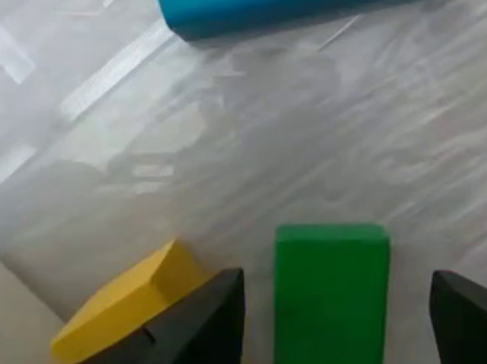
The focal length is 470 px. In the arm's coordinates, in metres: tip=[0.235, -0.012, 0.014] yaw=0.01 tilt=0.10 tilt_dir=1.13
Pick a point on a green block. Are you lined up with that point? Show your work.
Green block: at (330, 309)
Spot straight below the gripper: (340, 277)
Gap right in the image ≈ -0.002 m
Gap up in the image ≈ -0.008 m
Image right, in the arm's axes = (cos(yaw), sin(yaw)) = (cos(0.01), sin(0.01)) = (1.000, 0.010)
Image up, in the arm's axes = (-sin(yaw), cos(yaw)) = (-0.010, 1.000)
Move = gap right · image right + gap up · image up = -0.002 · (1.000, 0.010) + (-0.008) · (-0.010, 1.000) = (-0.002, -0.008) m
Target = tip + move = (0.235, -0.012) + (-0.002, -0.008) = (0.233, -0.020) m
Length of the move = √((-0.002)² + (-0.008)²) = 0.008 m
Lined up (within 0.02 m)? 0.008 < 0.02, so yes
